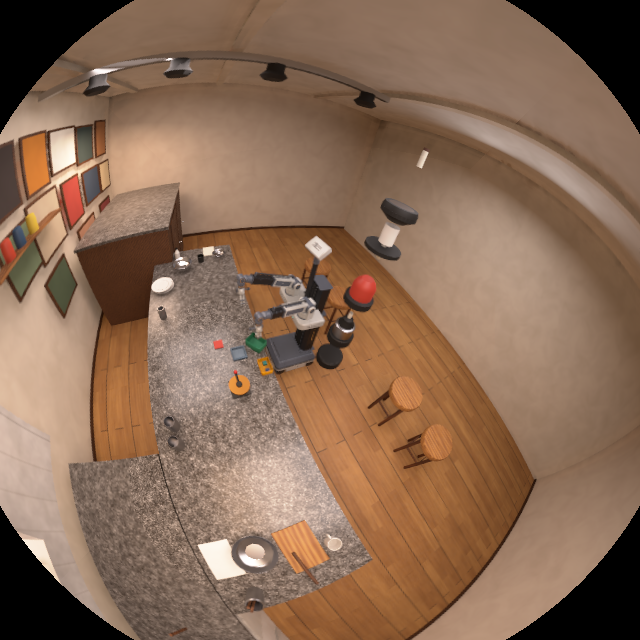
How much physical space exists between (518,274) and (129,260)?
5.72m

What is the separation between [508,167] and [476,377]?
399.2 centimetres

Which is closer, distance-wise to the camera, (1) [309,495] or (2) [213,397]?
(1) [309,495]

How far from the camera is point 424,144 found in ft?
10.98

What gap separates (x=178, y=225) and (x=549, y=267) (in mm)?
6171

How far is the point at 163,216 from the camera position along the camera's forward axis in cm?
218.2

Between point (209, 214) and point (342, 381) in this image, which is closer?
point (342, 381)

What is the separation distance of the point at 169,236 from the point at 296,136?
3.65m

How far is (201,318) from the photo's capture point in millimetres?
1996

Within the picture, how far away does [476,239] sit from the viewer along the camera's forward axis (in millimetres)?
3159

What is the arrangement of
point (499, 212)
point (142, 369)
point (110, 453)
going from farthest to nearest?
point (499, 212) → point (142, 369) → point (110, 453)

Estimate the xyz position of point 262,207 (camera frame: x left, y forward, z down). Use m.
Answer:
(1.407, 4.861, -2.752)

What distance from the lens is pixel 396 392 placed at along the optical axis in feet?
7.50

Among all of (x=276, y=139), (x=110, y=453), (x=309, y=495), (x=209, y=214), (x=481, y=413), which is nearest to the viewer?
(x=309, y=495)

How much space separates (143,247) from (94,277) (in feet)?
2.94

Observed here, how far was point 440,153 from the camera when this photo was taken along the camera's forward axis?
123.68 inches

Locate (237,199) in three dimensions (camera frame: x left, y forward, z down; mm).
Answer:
(1906, 4396, -2784)

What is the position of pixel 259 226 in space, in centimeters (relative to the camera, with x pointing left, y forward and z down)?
(155.2, 523.8, -239.8)

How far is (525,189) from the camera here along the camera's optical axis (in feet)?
6.66

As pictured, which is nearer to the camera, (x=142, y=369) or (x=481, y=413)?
(x=142, y=369)

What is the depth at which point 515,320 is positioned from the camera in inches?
109.72

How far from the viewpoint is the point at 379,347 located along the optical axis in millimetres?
3577

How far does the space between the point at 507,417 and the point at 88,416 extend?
6.73m
